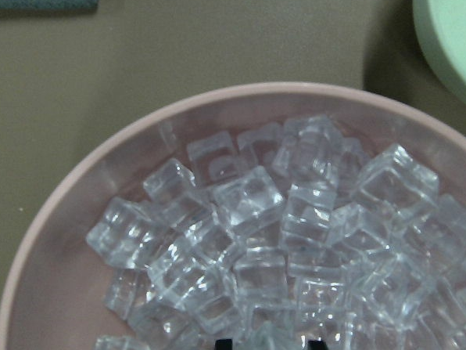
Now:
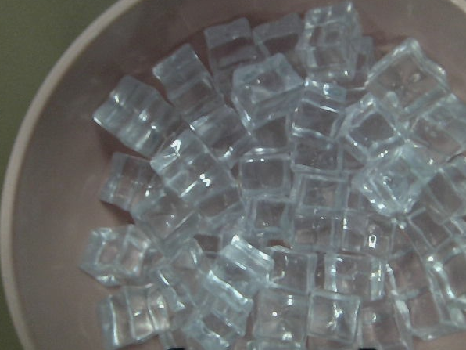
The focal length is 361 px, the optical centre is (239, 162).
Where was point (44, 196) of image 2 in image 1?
[40, 324]
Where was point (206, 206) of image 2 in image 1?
[205, 310]
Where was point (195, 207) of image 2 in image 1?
[194, 311]
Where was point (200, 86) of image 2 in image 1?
[187, 200]
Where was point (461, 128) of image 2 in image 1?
[462, 235]
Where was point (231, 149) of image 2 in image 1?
[225, 252]
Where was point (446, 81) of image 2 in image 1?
[438, 186]
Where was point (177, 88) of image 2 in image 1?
[165, 204]
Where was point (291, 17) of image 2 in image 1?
[269, 131]
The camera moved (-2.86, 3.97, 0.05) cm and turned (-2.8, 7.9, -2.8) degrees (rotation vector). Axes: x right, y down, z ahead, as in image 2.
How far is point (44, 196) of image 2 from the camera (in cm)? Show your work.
In image 1: (40, 324)
Lens distortion: small
With the camera's turn undone = (40, 324) rotated by (2.8, -7.9, 2.8) degrees = (-34, 305)
Shift in y = 305 - 196 = 109 px
Pixels from centre = 305 - 162 = 143 px
Depth = (focal length * move down - pixels from centre * move ahead) / shift = (361 * 3.97 - 143 * 0.05) / 109 = (1433.17 - 7.15) / 109 = 1426.02 / 109 = 13.1 cm
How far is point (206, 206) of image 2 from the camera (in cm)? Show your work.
In image 1: (205, 310)
Lens distortion: small
With the camera's turn undone = (205, 310) rotated by (2.8, -7.9, 2.8) degrees = (148, 290)
Shift in y = 290 - 206 = 84 px
Pixels from centre = 290 - 162 = 128 px
Depth = (focal length * move down - pixels from centre * move ahead) / shift = (361 * 3.97 - 128 * 0.05) / 84 = (1433.17 - 6.4) / 84 = 1426.77 / 84 = 17.0 cm
